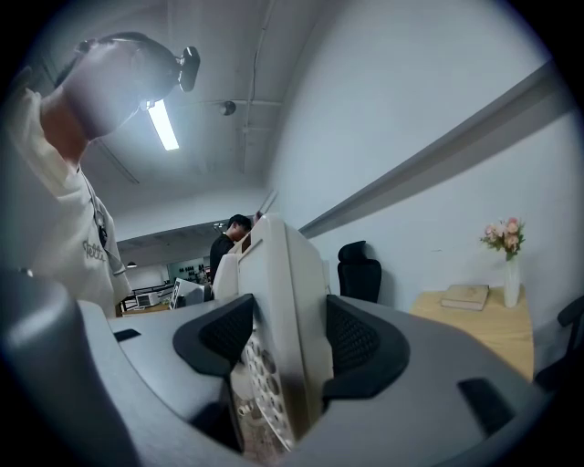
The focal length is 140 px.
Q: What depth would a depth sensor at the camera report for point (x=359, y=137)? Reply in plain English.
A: Roughly 0.730 metres from the viewpoint.
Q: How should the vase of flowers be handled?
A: Gently, keeping it upright.
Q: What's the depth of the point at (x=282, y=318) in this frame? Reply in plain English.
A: The camera is 0.071 metres from the point at (x=282, y=318).
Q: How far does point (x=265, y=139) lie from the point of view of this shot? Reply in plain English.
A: The depth is 2.246 metres.
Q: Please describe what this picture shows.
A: A gripper holds an off-white object in a white-walled room, with one person wearing a head-mounted device on the left, another person in dark clothing in the background, and a wooden table with flowers and a book on the right.
